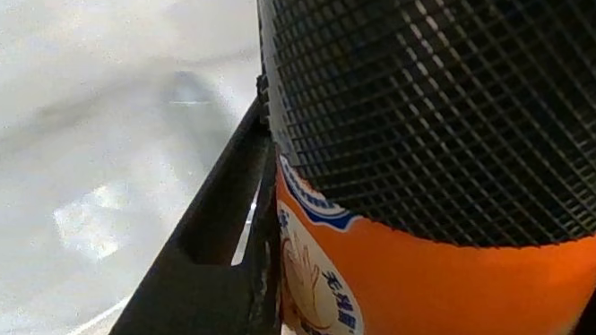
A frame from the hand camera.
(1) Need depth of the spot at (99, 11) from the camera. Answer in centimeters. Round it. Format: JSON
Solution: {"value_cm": 42}
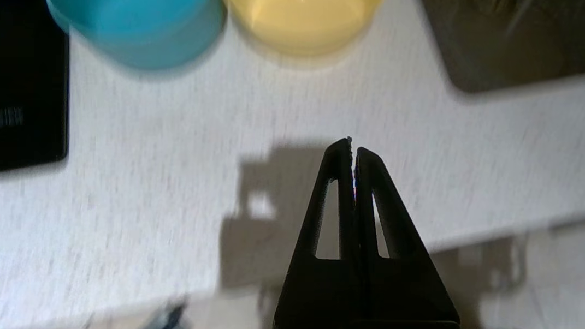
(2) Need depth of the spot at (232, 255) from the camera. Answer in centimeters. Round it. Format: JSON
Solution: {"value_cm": 25}
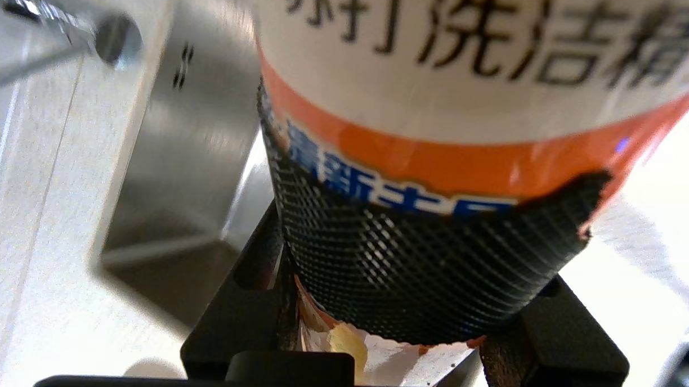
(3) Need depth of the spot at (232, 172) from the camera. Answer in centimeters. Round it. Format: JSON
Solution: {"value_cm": 58}
